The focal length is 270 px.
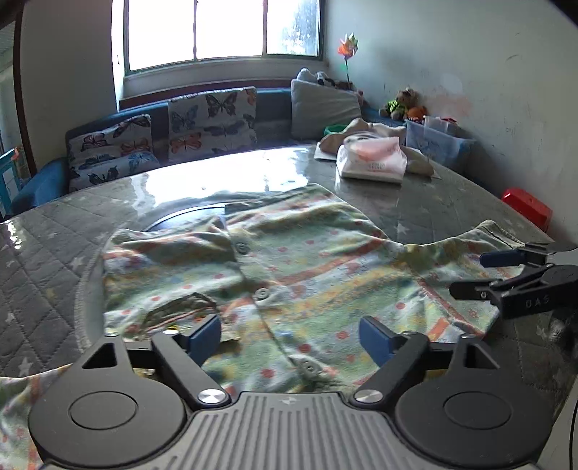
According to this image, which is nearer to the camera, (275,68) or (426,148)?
(426,148)

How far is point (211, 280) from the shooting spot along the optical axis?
0.855 feet

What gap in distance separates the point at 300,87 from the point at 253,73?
77.5cm

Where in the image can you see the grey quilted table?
[51,231]

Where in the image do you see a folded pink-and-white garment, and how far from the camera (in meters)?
[372, 161], 0.446 meters

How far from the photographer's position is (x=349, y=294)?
24.4 cm

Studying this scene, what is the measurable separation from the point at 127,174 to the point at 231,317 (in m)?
1.506

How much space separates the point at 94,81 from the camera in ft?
3.888

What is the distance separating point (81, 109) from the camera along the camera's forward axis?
123.6 centimetres

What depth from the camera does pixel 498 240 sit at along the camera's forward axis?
319mm

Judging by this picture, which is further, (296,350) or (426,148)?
(426,148)

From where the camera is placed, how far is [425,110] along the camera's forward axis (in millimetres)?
1612

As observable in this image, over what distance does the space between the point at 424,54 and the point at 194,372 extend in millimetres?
2250

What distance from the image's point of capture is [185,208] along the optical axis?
0.378 m

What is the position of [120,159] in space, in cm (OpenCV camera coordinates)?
(-103.9, -57.6, 131.9)

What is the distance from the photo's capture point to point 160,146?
5.057ft

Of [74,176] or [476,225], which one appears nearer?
[476,225]

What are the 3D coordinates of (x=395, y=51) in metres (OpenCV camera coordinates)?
(0.858, -1.655, 1.602)

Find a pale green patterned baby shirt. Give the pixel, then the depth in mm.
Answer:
[289, 268], 279 mm

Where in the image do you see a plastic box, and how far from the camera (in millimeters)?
(437, 143), 1369 millimeters

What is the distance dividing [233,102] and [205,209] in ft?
5.113
